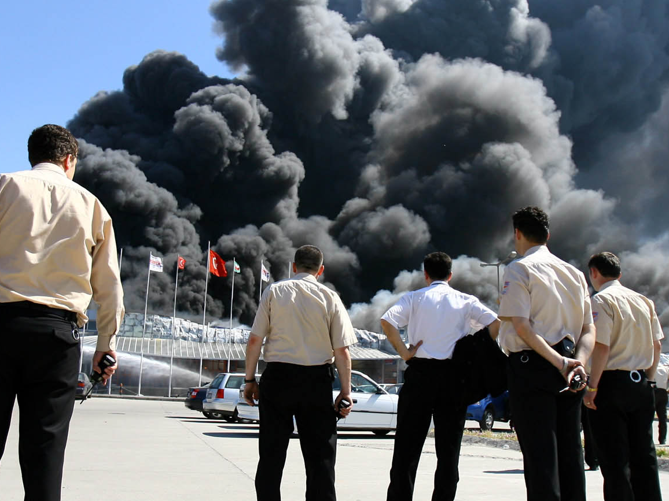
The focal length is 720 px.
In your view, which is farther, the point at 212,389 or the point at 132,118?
the point at 132,118

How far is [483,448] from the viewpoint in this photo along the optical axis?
34.1ft

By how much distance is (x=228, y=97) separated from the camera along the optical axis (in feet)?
190

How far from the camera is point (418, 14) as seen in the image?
71.6m

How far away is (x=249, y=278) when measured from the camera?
61073 millimetres

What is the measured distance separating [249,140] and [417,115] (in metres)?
15.4

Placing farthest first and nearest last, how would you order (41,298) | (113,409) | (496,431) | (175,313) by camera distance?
(175,313), (113,409), (496,431), (41,298)

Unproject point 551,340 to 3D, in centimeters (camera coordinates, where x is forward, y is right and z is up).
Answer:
(347, 103, -43)

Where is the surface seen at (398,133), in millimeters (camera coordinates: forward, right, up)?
(66660, 5850, 10835)

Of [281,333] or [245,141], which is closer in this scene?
[281,333]

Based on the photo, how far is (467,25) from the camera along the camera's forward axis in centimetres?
6893

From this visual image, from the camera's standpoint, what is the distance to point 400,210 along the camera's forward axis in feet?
197

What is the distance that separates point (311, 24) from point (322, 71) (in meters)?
4.17

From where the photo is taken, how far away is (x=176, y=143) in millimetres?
60312

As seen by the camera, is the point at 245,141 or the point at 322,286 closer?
the point at 322,286

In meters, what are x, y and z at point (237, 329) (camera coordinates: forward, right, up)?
(48.22, -6.53, -5.28)

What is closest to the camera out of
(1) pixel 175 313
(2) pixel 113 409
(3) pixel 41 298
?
(3) pixel 41 298

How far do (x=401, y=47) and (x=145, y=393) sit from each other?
166ft

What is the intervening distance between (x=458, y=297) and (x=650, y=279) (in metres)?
60.7

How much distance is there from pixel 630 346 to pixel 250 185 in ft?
199

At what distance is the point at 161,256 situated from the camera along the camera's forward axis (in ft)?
181

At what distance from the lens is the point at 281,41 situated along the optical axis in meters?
65.8

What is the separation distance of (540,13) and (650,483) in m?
78.7
